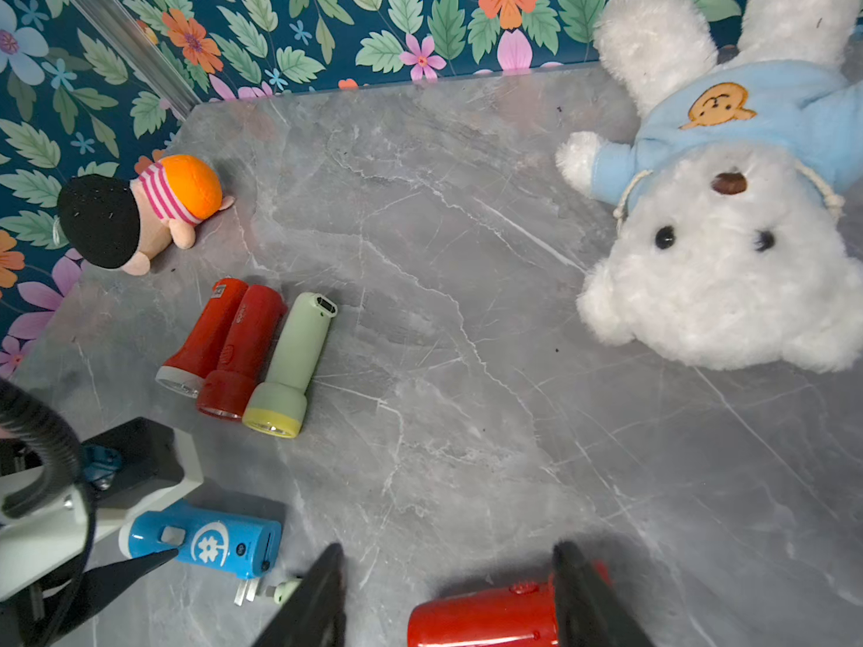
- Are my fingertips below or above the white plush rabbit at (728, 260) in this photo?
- In the photo, the fingertips are below the white plush rabbit at (728, 260).
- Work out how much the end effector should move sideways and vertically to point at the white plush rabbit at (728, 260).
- I'd say 14.7 cm right and 3.2 cm up.
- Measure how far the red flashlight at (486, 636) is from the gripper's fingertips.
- Roughly 15.9 cm.
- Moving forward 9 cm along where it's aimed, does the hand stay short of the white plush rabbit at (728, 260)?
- Yes.
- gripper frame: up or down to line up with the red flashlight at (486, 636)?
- Shift down.
